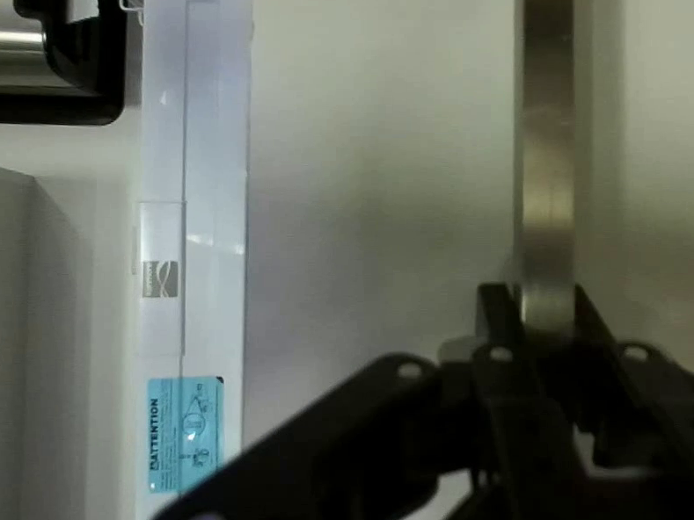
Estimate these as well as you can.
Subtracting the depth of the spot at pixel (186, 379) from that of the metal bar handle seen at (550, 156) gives -39.4 cm.
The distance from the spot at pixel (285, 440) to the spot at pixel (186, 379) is 46.5 cm.
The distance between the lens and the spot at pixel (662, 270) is 16.9 cm.
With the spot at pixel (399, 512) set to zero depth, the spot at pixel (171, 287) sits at 43.0 cm.
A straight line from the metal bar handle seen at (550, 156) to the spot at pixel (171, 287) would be 44.2 cm long.
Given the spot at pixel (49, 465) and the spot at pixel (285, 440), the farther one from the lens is the spot at pixel (49, 465).
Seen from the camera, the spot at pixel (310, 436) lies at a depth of 10.2 cm.
